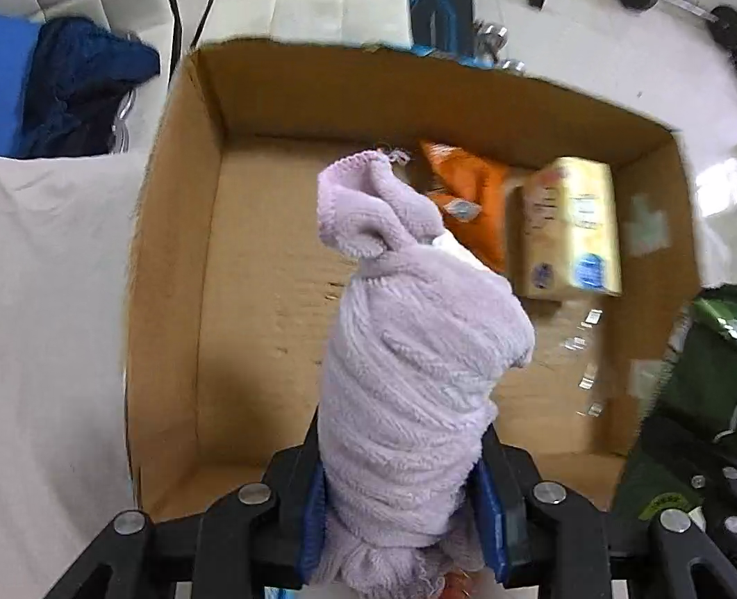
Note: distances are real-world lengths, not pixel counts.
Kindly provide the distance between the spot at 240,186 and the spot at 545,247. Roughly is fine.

0.23 meters

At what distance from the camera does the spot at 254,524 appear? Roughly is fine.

0.07 meters

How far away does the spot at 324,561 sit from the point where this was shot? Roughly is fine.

0.09 meters

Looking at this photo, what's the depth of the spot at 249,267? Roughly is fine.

0.30 meters

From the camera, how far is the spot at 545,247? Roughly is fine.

0.28 meters

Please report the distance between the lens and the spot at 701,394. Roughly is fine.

0.11 meters

